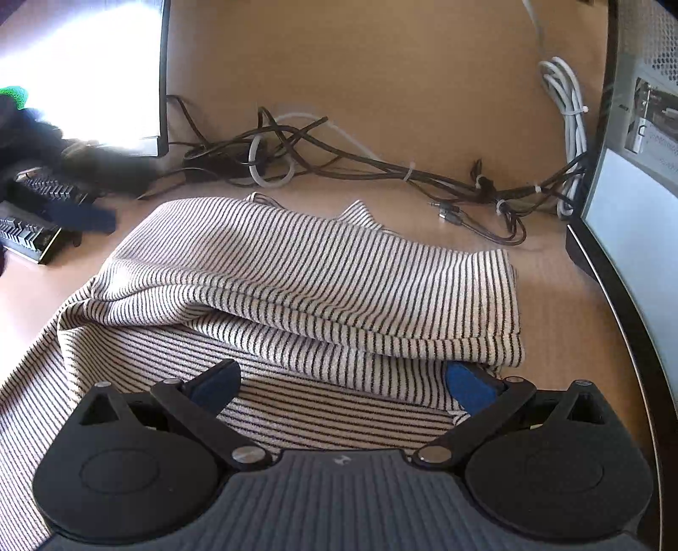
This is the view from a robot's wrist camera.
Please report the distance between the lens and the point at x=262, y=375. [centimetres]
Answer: I'd say 13.9 cm.
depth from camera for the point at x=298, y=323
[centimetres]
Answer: Depth: 13.9 cm.
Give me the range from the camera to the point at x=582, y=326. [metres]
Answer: Roughly 0.186 m from the viewpoint.
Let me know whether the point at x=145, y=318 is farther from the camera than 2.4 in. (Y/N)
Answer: Y
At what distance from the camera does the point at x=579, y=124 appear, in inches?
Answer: About 9.3 in from the camera.
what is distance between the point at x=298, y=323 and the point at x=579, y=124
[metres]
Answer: Around 0.347 m.
